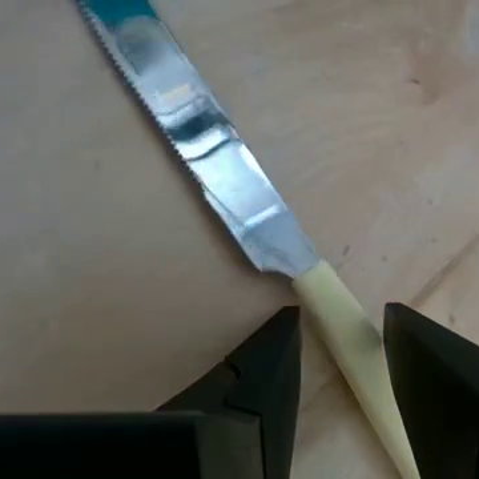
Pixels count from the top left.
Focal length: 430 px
- how far ahead along the gripper direction is the metal blade at [201, 140]
- 0.007 meters
- How far left or right should I steer the arm to line up with the metal blade at [201, 140]?
- 0.033 meters to the left
- Using the camera on the wrist, should the hand be nudged up or down to point right at the metal blade at [201, 140]?
- up
